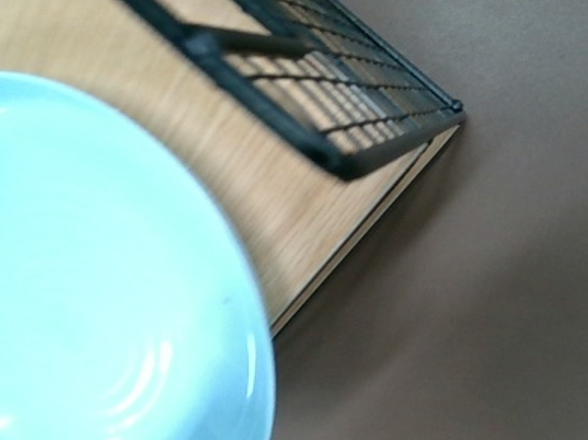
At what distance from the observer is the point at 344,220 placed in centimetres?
18.3

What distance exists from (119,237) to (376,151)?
0.411ft

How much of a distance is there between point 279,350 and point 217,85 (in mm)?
324

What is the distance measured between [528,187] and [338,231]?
17.4 centimetres

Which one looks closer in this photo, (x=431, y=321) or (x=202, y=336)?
(x=202, y=336)

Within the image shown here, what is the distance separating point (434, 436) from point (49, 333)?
0.25 meters

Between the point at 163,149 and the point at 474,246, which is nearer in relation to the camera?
the point at 163,149

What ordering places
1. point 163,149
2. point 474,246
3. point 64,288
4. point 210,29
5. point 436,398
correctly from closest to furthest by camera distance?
point 210,29
point 163,149
point 64,288
point 474,246
point 436,398

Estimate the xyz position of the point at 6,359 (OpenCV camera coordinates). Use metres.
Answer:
(-0.117, 0.057, 0.234)

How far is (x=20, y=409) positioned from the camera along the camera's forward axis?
238 mm

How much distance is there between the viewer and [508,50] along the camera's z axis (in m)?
0.31

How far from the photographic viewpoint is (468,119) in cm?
32.0

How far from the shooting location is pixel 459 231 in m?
0.33

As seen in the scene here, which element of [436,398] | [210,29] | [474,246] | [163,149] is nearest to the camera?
[210,29]

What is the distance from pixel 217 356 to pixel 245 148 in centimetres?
7.3

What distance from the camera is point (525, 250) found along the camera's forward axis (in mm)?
322

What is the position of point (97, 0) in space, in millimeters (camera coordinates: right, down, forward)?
(-62, -68, 190)

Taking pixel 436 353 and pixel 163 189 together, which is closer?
pixel 163 189

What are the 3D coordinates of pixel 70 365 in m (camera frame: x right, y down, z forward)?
(-0.087, 0.057, 0.225)

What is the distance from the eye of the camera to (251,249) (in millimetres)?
195

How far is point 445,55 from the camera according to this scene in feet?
1.04

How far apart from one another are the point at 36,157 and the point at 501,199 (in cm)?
23.4

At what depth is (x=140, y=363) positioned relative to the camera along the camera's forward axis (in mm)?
214
